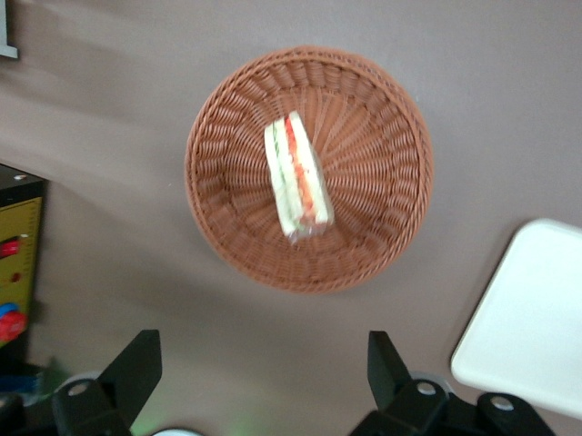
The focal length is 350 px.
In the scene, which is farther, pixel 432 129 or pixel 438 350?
pixel 438 350

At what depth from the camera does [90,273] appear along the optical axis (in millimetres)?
537

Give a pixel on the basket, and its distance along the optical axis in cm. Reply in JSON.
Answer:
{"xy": [391, 217], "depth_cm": 44.7}

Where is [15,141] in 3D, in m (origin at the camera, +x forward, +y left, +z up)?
(0.488, 0.387, 0.113)

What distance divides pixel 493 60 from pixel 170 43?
39.2cm

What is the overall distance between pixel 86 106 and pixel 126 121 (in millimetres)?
56

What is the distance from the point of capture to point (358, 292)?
51.3 centimetres

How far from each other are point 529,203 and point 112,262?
1.946ft

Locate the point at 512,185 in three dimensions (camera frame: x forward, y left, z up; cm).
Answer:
(45.4, -28.3, 4.8)

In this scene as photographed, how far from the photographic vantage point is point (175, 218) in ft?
1.647

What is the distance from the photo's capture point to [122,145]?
1.569ft

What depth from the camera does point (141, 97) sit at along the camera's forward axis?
45.8 cm

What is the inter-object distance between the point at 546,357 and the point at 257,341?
431 mm

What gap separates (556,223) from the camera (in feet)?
1.515

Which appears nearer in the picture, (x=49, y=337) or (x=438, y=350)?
(x=438, y=350)

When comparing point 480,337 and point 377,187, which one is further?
point 480,337

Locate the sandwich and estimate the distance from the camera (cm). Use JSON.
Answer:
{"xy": [296, 177], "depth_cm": 37.1}

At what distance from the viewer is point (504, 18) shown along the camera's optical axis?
40.3 cm

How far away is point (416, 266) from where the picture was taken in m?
0.495
